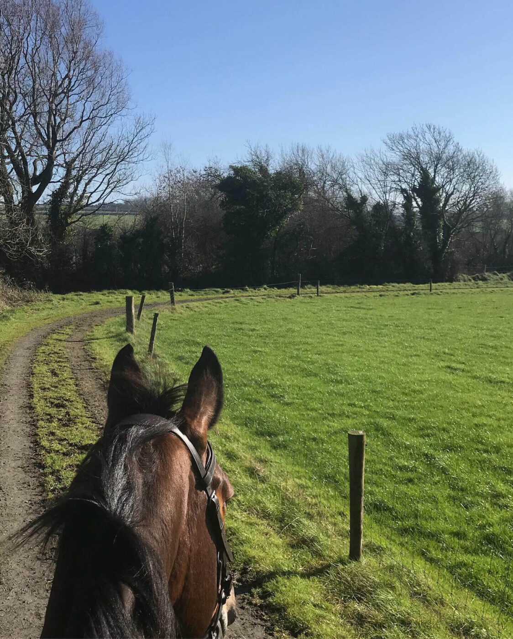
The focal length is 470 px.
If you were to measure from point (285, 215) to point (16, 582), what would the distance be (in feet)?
112

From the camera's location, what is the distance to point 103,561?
116 cm

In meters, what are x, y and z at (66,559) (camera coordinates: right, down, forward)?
(-0.47, 0.59, 1.17)

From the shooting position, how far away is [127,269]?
31.8 meters

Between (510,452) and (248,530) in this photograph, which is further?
(510,452)

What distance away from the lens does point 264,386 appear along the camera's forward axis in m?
11.3

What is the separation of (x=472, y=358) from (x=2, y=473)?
40.7 feet

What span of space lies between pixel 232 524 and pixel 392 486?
260 centimetres

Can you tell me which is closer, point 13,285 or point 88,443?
point 88,443

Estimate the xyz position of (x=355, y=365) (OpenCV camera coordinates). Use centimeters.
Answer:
(276, 128, 1319)

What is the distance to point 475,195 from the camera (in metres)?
43.2

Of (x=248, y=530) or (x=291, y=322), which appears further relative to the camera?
(x=291, y=322)

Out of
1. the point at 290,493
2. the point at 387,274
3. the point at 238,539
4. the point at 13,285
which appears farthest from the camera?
the point at 387,274

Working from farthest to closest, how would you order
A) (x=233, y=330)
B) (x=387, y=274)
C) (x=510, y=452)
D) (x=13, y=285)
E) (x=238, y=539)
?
(x=387, y=274), (x=13, y=285), (x=233, y=330), (x=510, y=452), (x=238, y=539)

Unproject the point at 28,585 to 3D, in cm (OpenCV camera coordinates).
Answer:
(-184, 215, 381)

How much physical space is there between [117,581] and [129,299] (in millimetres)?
13820

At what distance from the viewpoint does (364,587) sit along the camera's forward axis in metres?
4.05

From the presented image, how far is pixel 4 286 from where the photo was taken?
22.6 metres

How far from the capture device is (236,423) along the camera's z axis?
8.89 meters

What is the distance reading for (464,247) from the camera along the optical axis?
46.7 meters

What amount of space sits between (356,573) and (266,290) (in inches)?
1122

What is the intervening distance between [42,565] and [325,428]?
17.8 ft

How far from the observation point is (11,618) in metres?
3.44
